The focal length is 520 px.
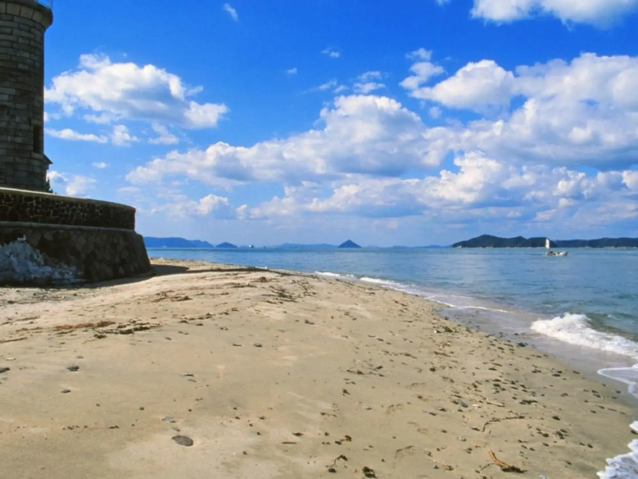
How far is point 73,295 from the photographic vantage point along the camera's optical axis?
46.4ft

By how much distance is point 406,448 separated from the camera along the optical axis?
17.9ft

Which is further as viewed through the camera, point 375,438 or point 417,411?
point 417,411

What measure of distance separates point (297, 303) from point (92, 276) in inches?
332

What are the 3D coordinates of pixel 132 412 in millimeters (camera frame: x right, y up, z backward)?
(-1710, -1580, -4936)

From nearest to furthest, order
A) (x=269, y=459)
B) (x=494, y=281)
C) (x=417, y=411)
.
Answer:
1. (x=269, y=459)
2. (x=417, y=411)
3. (x=494, y=281)

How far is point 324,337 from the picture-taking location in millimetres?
10228

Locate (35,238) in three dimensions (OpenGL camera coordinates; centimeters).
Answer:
(-875, 6, -1636)

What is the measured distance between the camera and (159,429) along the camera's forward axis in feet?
15.3

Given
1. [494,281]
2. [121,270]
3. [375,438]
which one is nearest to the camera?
[375,438]

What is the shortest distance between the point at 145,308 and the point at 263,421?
242 inches

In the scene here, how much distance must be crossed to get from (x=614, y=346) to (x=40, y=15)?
85.2 feet

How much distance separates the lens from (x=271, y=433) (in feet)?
16.8

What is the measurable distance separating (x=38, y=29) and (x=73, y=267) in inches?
505

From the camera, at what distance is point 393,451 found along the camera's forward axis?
528 centimetres

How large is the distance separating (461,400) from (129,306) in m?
6.91

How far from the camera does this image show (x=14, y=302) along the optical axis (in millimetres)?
12421

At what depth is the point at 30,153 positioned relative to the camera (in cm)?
2291

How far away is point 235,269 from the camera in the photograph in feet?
89.4

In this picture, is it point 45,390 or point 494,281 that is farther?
point 494,281

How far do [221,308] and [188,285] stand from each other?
467 centimetres

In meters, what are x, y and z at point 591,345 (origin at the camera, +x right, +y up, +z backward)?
(7.37, -2.84, -13.91)

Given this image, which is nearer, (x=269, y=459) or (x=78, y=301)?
(x=269, y=459)
